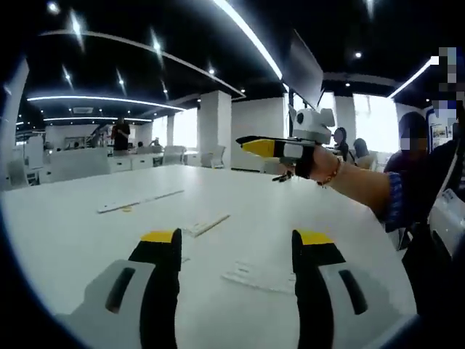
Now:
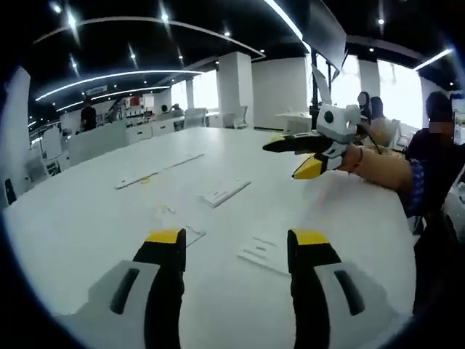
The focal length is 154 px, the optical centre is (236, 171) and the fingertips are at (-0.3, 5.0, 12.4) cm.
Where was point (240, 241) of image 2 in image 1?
[223, 265]
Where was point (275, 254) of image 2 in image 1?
[258, 275]
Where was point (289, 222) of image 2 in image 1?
[271, 246]
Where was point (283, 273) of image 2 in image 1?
[269, 290]
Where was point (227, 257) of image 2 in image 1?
[212, 278]
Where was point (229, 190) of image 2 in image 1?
[209, 222]
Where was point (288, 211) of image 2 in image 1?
[269, 236]
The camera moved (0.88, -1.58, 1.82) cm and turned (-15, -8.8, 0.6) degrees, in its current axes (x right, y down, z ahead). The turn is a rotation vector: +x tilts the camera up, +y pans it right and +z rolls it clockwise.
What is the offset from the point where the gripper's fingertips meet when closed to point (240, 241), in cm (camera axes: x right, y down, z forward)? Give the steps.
In image 1: (223, 265)
Lens distortion: too large to triangulate
Estimated depth ~ 18.1 cm
Right of the camera ~ 0.4 cm
Down from the camera ~ 8.9 cm
Offset = (right, down, depth) - fingertips = (0.4, 8.9, 18.1) - (-0.3, 5.0, 12.4) = (0.7, 3.9, 5.7) cm
Between the fingers? no
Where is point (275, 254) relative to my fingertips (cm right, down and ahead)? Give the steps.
In image 1: (258, 275)
Lens distortion: too large to triangulate
Estimated depth ~ 15.7 cm
Right of the camera ~ 4.4 cm
Down from the camera ~ 9.7 cm
Offset = (right, down, depth) - fingertips = (4.4, 9.7, 15.7) - (-0.3, 5.0, 12.4) = (4.7, 4.7, 3.3) cm
Between the fingers? no
